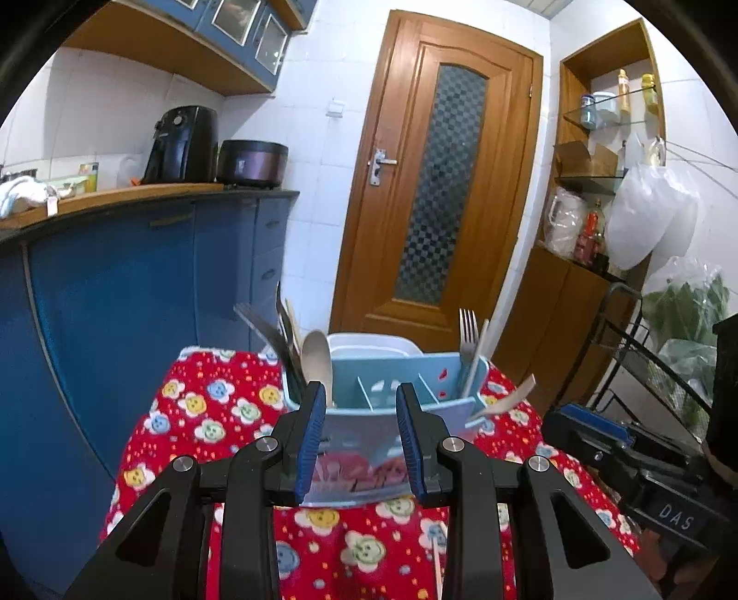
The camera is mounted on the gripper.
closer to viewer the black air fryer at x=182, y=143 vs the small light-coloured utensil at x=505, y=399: the small light-coloured utensil
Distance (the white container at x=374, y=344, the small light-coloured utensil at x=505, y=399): 20.1 centimeters
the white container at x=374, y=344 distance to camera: 39.1 centimeters
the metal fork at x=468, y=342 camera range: 27.1 centimeters
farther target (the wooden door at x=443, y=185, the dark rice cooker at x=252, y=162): the wooden door
